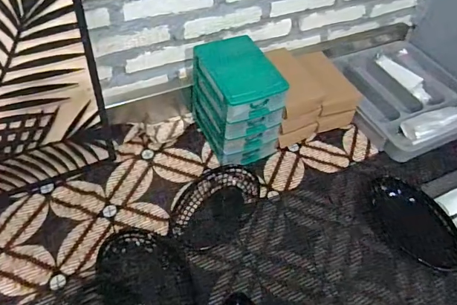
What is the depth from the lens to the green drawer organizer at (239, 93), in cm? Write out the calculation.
Edges: (242, 35), (241, 165)
Physical size across the view ≈ 28.0 cm
Size in pixels = √((242 − 241)² + (165 − 35)²) = 130 px
Focal length ≈ 410 px
Depth = focal length × physical size ÷ size in pixels = 410 × 28.0 ÷ 130 = 88.3 cm
